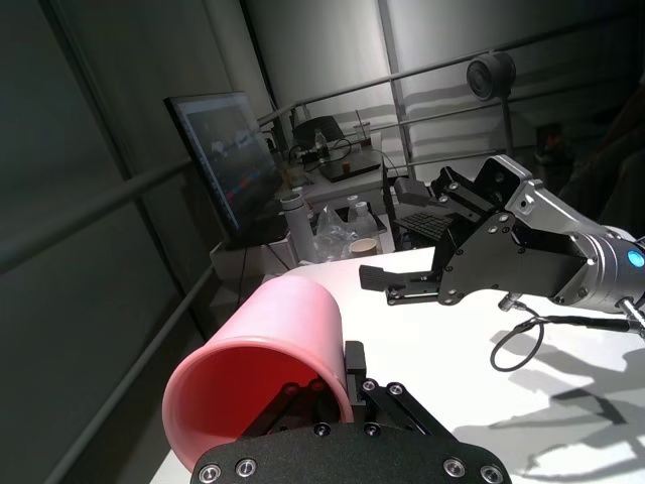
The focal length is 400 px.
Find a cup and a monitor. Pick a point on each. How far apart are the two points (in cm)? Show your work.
Cup: at (283, 338), depth ≈ 13.1 cm
Monitor: at (218, 128), depth ≈ 109.8 cm
Difference across the image ≈ 43.9 cm
Depth difference = 109.8 − 13.1 = 96.7 cm
Distance = √(difference across the image² + depth difference²) = √(43.9² + 96.7²) = 106.2 cm
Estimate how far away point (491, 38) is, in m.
2.54
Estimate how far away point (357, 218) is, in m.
1.09
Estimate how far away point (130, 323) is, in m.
1.12
